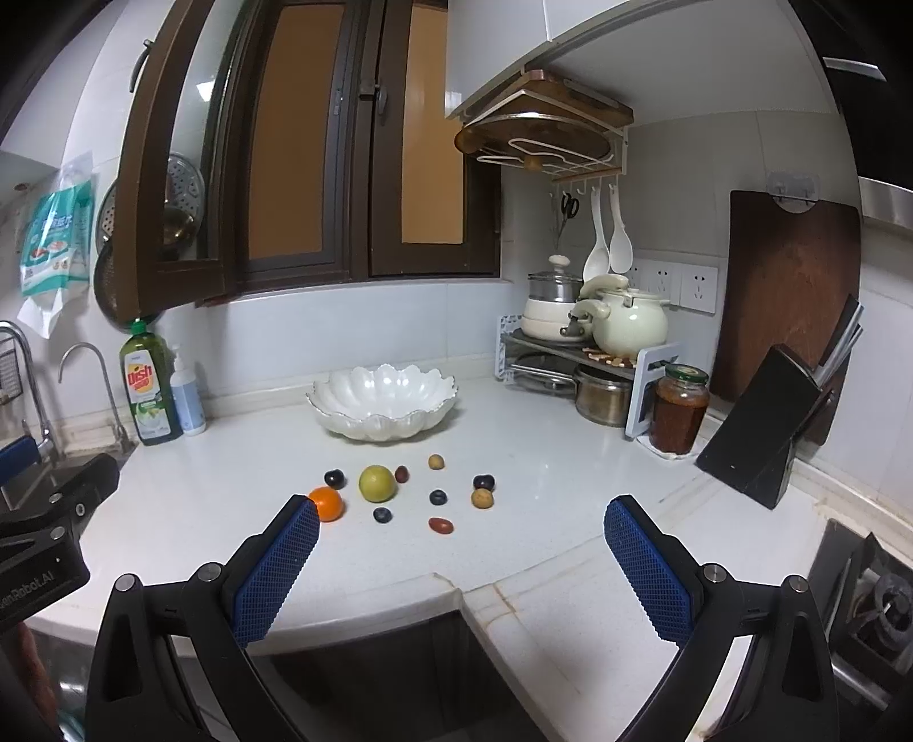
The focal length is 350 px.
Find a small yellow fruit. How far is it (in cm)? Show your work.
Pixel: (375, 483)
Opposite edges: (368, 466), (385, 500)
Span in the image = sqrt((385 - 368)**2 + (500 - 466)**2) = 38 px
Actual span ~ 4.9 cm
Depth = focal length * actual span / span in the image = 350 * 4.9 / 38 = 45.1 cm
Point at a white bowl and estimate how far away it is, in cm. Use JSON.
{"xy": [385, 403], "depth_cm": 73.0}
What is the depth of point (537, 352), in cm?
93.1
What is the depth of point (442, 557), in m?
0.349
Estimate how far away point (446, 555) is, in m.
0.352
